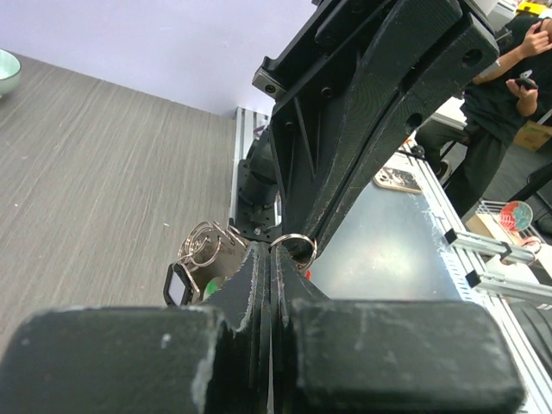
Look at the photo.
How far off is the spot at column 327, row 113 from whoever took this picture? The camera is 16.7 cm from the spot at column 327, row 113.
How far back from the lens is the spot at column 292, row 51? The depth is 17.3 cm.
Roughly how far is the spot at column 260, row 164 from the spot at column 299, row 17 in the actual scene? approx 36.3 cm
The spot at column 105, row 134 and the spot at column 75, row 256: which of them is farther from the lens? The more distant is the spot at column 105, row 134.
